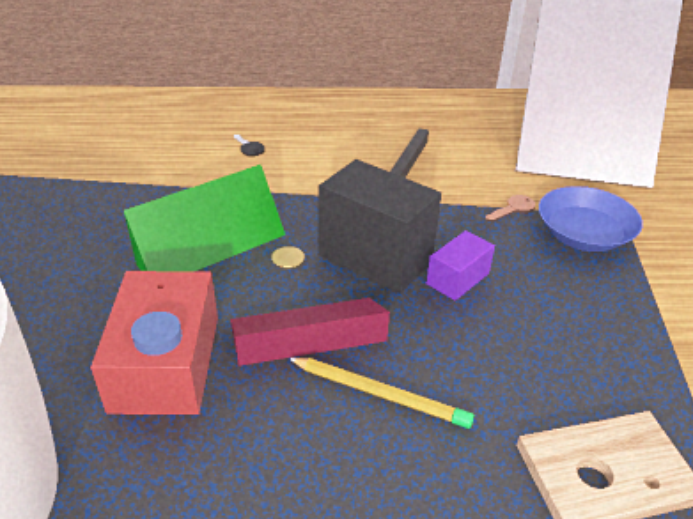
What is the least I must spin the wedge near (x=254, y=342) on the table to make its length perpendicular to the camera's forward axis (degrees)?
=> 14°
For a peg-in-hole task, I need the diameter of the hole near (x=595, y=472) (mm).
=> 21 mm
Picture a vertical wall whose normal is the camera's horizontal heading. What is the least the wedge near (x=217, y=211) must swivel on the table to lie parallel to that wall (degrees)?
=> 36°
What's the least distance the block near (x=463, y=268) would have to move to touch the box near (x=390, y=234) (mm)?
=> 10 mm
